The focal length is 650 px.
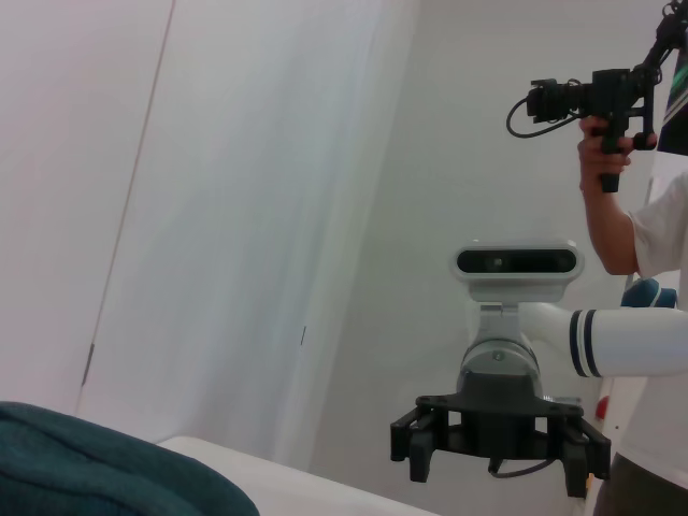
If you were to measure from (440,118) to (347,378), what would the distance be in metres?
0.72

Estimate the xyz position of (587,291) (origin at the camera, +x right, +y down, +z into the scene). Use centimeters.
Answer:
(59.7, 7.4, 157.3)

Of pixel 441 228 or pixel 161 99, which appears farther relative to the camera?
pixel 441 228

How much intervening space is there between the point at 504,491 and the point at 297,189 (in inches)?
39.99

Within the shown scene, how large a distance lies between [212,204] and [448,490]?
1.17 m

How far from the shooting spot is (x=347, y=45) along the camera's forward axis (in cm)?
119.1

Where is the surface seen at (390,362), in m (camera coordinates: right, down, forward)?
(0.140, 0.268, 1.716)

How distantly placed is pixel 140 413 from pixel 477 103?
46.18 inches

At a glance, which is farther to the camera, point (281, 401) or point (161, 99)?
point (281, 401)

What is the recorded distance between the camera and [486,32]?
163.2 centimetres

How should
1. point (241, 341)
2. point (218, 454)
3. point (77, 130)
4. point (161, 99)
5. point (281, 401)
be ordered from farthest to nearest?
point (281, 401)
point (241, 341)
point (218, 454)
point (161, 99)
point (77, 130)

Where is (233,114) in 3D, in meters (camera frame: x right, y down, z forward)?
(-0.132, -0.187, 0.839)

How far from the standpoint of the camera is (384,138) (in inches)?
64.93

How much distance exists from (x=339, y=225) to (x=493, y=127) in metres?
0.50

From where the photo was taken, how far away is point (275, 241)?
1.10 m

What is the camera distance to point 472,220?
1.66 metres

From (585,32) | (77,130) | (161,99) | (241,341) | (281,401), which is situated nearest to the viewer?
(77,130)

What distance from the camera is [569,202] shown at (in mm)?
1625

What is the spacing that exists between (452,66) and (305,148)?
695 millimetres

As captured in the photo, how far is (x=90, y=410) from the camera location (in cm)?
71.0

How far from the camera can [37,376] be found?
611mm

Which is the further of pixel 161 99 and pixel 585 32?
pixel 585 32

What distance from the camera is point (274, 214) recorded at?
41.95 inches
